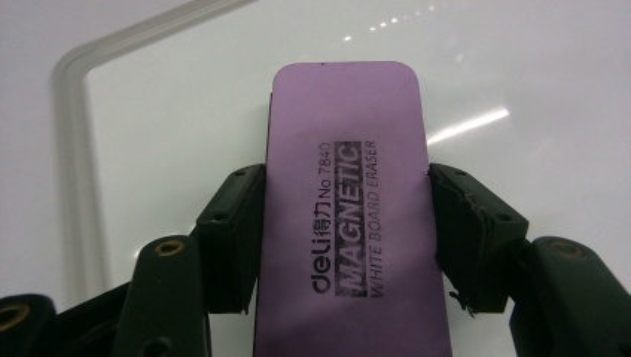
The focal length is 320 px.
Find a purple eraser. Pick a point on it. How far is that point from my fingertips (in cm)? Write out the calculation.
Where the fingertips would meet: pixel (343, 200), depth: about 11.4 cm
Purple eraser: pixel (351, 293), depth: about 7.8 cm
Ahead = object depth - fingertip depth = 7.8 - 11.4 = -3.6 cm
Right of the fingertips: about -0.1 cm
Down from the fingertips: about 2.0 cm
Total distance = sqrt(ahead^2 + right^2 + down^2) = sqrt((-3.6)^2 + (-0.1)^2 + 2.0^2) = 4.1 cm
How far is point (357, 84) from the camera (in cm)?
10.0
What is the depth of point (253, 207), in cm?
8.0
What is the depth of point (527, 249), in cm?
6.6
